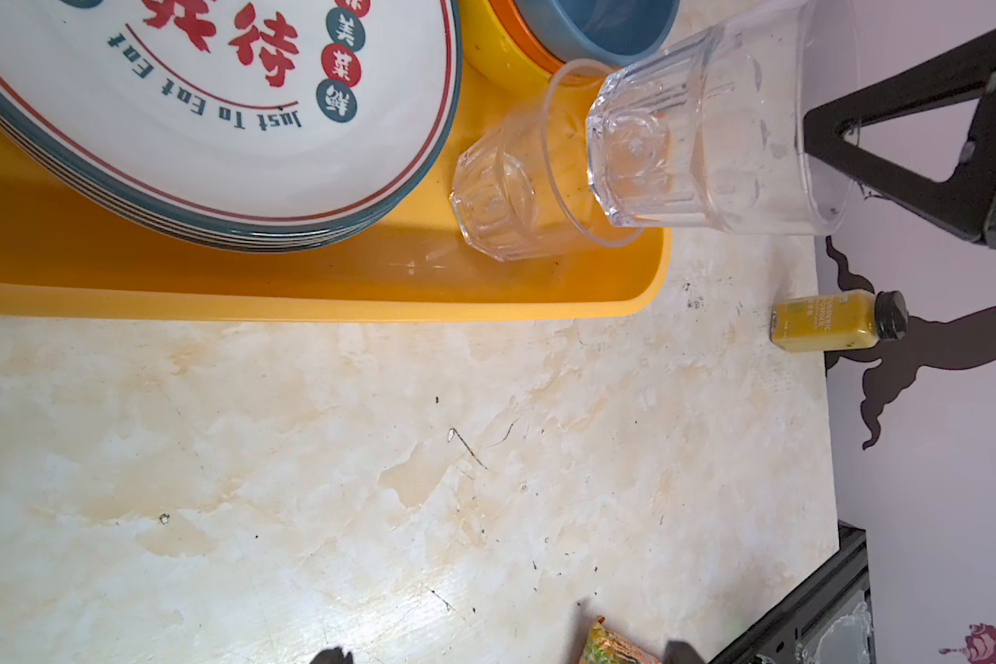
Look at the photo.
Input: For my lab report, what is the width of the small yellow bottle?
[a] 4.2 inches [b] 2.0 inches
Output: b
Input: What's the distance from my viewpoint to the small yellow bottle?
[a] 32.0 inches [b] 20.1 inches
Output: b
